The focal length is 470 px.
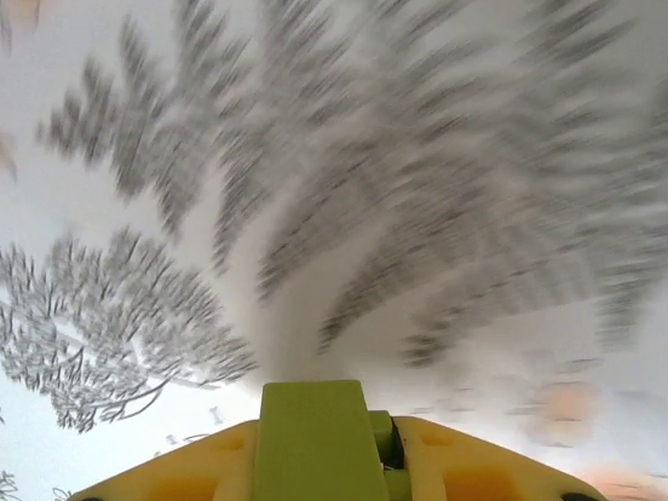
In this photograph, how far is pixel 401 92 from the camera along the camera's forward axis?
0.326ft

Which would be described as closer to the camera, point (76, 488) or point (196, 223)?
point (196, 223)

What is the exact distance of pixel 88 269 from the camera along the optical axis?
0.114 metres

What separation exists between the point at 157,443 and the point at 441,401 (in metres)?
0.075

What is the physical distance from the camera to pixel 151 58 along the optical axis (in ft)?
0.335

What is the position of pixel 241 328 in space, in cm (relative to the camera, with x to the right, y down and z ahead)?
(-2.3, 1.9, 11.4)

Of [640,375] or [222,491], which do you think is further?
[640,375]

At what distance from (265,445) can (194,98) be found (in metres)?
0.073

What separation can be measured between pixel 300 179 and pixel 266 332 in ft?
0.123

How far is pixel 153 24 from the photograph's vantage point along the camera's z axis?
3.96 inches

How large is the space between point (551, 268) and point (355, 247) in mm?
44

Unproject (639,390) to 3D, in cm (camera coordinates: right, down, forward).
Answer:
(7.1, 3.2, 10.9)

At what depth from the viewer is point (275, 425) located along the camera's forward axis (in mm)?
79

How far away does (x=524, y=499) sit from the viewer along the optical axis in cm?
6.4

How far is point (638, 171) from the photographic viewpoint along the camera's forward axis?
0.324ft

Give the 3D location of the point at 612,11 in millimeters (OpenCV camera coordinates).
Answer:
(54, -46, 93)

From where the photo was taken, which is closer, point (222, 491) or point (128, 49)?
point (222, 491)

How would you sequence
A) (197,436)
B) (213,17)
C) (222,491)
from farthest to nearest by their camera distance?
(197,436) → (213,17) → (222,491)

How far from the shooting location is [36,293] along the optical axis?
0.384 ft

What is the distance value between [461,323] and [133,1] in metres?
0.101

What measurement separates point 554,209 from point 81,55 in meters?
0.109

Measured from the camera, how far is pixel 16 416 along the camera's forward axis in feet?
0.413

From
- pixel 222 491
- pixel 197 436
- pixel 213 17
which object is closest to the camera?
pixel 222 491
